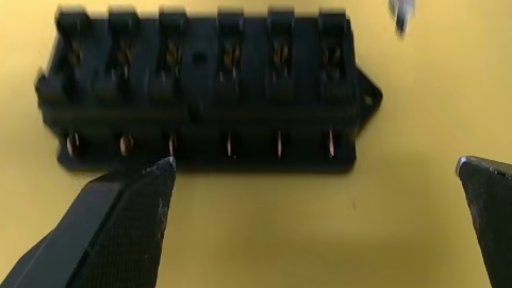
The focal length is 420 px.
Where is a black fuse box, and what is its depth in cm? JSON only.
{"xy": [227, 91], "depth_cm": 11.3}
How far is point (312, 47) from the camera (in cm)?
12.2
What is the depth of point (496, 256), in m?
0.08
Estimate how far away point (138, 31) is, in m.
0.13
